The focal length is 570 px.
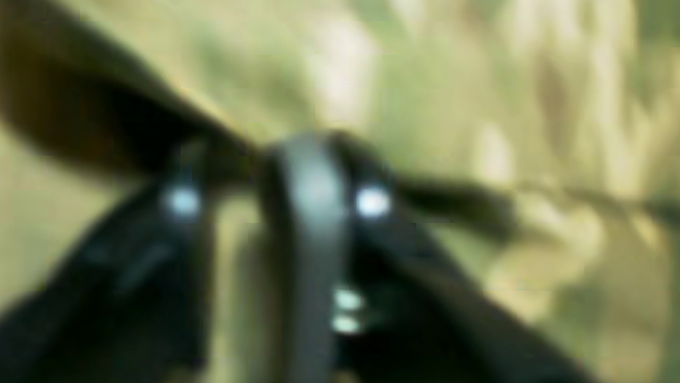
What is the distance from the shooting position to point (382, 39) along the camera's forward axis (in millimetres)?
149

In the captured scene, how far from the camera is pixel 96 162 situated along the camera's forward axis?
0.131 meters

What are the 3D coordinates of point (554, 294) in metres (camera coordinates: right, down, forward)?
(0.051, 0.025, 0.145)

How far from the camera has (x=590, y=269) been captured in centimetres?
14.7

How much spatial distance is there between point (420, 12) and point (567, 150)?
51 mm

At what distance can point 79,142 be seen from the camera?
0.431 feet

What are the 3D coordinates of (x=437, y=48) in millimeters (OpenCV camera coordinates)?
(24, -36, 151)

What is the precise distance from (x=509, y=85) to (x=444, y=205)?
0.036m

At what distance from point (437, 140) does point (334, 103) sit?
0.027 m

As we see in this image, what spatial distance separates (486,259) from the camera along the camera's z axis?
0.144 meters

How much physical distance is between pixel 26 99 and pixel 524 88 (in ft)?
0.410

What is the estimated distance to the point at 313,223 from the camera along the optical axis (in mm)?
92

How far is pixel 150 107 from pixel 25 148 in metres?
0.032

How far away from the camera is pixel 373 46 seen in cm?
14.8

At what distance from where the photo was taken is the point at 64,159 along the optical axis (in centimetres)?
13.0

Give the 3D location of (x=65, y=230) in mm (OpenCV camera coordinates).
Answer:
(-65, 9, 128)

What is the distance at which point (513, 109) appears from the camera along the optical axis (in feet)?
0.502
